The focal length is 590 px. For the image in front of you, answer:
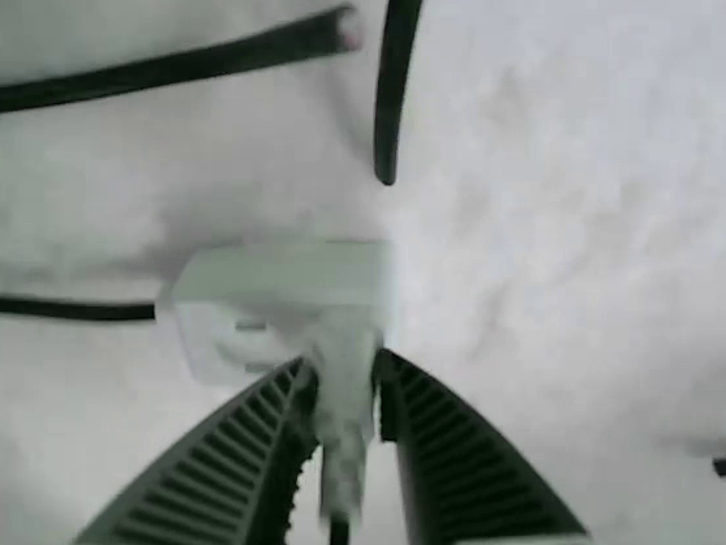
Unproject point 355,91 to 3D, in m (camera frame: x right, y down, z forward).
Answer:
(-0.001, -0.033, 0.107)

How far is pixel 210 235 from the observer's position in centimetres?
13.5

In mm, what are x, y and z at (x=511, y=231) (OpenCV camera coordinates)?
(30, -8, 122)

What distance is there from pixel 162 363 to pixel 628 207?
126 millimetres

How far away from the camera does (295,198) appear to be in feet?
0.408

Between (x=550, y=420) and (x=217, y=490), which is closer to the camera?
(x=217, y=490)

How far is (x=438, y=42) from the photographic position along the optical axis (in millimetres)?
99

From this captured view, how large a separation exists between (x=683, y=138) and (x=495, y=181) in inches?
1.27

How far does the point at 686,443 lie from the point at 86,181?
0.160 metres

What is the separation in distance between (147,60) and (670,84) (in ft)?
0.296

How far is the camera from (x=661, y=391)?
0.478ft

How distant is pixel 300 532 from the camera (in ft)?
0.754

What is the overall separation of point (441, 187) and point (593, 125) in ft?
0.096

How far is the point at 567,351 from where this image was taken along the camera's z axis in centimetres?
14.2

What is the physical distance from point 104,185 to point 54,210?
0.017 metres

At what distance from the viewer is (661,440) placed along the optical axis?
15.7cm

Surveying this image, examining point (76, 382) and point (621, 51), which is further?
point (76, 382)

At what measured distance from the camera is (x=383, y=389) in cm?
11.5

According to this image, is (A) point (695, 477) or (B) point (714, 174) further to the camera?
(A) point (695, 477)

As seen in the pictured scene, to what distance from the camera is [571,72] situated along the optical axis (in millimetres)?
99

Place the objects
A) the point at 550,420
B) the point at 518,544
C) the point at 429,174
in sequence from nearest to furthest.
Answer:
1. the point at 518,544
2. the point at 429,174
3. the point at 550,420

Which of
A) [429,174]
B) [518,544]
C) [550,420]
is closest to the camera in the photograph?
[518,544]

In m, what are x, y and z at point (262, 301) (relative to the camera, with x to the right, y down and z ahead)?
(-0.022, 0.006, 0.130)
